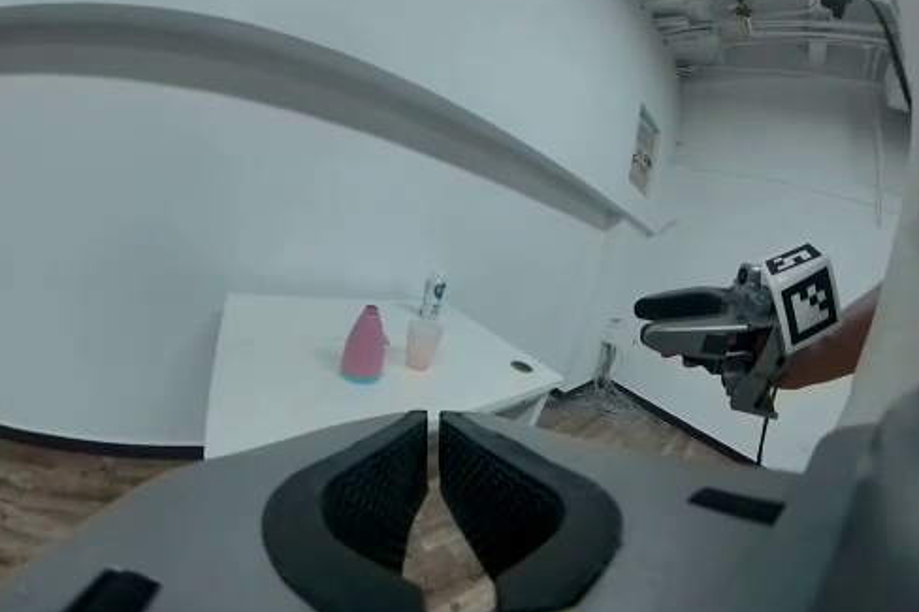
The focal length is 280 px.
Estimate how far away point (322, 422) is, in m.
0.400
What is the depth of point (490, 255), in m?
1.340
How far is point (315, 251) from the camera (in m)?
0.911
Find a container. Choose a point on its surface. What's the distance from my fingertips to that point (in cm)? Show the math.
Where the fingertips would meet: at (458, 404), depth ≈ 11.0 cm
Container: at (364, 345), depth ≈ 51.7 cm
Ahead = object depth - fingertip depth = 51.7 - 11.0 = 40.7 cm
Right of the fingertips ≈ -14.9 cm
Down from the fingertips ≈ 8.1 cm
Straight-line distance = √(ahead² + right² + down²) = √(40.7² + (-14.9)² + 8.1²) = 44.1 cm
